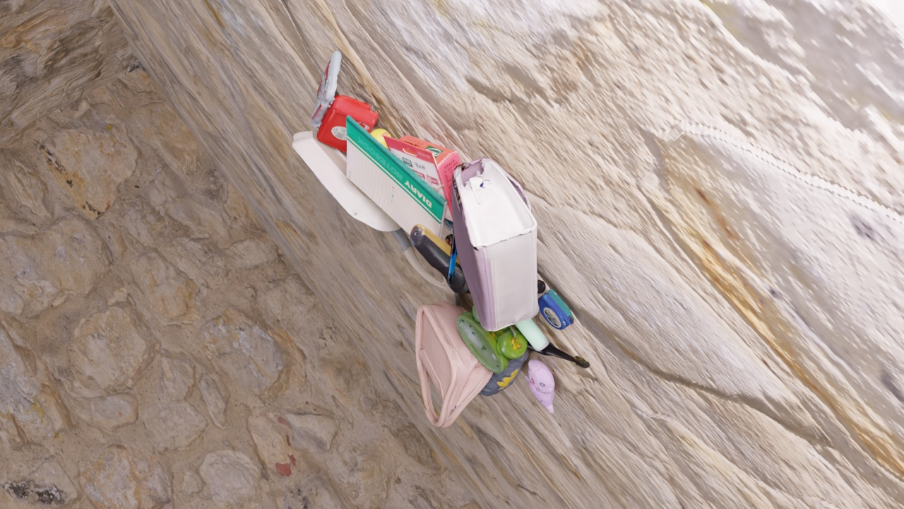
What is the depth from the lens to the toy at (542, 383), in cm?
112.9
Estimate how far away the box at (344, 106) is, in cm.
109.9
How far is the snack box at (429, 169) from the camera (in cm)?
94.5
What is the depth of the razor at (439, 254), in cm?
98.9
